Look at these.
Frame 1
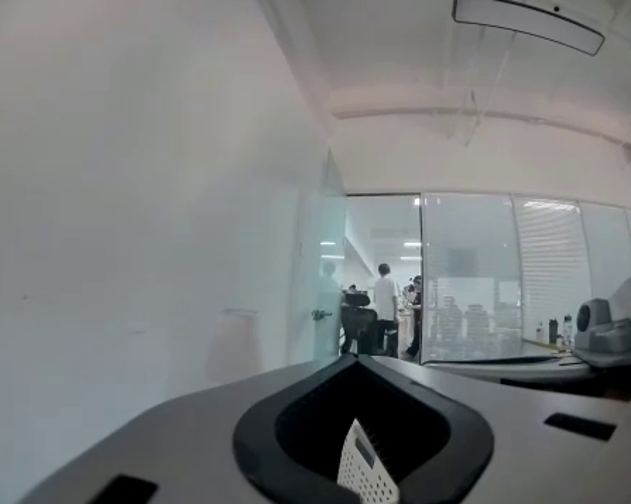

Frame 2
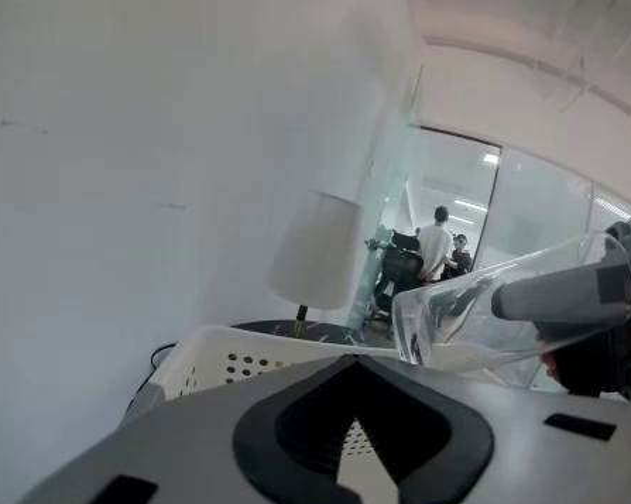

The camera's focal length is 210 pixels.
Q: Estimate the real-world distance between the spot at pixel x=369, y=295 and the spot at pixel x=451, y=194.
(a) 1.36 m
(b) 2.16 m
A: a
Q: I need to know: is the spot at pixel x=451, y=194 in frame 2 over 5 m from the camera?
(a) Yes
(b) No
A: b
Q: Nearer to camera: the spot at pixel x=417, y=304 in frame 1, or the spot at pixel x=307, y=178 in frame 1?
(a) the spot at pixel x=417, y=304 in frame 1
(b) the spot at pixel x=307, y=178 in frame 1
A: b
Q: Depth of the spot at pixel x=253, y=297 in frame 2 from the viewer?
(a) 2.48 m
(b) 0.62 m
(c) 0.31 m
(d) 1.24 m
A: b
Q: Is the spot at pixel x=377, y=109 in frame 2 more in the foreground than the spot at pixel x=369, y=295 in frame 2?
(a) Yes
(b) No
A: a
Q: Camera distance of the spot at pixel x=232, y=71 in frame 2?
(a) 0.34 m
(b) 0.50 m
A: a
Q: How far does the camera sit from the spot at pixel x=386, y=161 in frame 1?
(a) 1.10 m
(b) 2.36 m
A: b
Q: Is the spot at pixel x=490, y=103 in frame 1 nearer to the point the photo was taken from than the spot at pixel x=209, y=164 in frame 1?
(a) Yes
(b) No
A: b
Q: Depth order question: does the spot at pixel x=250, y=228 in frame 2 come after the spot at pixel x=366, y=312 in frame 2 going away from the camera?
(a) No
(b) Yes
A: a
